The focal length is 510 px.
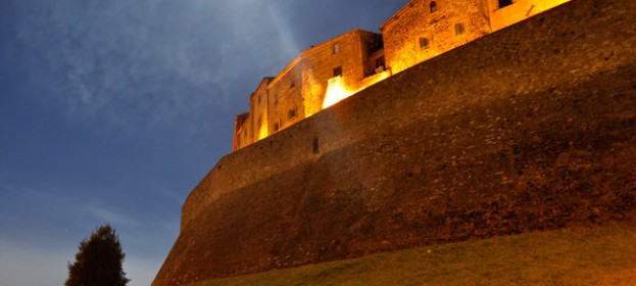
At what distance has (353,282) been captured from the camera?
1299cm

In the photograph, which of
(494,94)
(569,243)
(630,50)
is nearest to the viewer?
(569,243)

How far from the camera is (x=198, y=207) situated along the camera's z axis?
33.2 m

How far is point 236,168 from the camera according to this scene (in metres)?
29.4

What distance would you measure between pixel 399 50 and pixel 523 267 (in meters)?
26.6

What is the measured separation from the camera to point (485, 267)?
11.2 metres

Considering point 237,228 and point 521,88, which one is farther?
point 237,228

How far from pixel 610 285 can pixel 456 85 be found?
1014 cm

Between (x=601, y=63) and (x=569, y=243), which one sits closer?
(x=569, y=243)

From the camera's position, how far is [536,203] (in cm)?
1278

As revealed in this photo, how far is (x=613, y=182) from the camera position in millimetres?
11812

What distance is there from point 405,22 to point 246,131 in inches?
873

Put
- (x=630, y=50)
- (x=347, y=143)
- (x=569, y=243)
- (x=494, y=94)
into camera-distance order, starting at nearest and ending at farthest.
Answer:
1. (x=569, y=243)
2. (x=630, y=50)
3. (x=494, y=94)
4. (x=347, y=143)

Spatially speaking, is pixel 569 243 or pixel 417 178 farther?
pixel 417 178

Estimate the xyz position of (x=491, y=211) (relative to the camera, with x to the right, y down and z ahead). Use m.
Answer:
(4.64, 1.84, 13.53)

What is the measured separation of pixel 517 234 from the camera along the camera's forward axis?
41.0 feet

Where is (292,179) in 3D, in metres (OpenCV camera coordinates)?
(-1.21, 1.72, 23.95)

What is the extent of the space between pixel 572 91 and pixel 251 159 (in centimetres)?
1772

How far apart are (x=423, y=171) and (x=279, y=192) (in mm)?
9129

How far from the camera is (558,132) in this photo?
13.8 meters

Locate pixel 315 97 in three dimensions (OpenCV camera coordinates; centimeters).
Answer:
(-16, -359, 3994)

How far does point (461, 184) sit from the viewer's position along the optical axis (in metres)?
15.0

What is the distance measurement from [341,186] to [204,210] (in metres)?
14.0
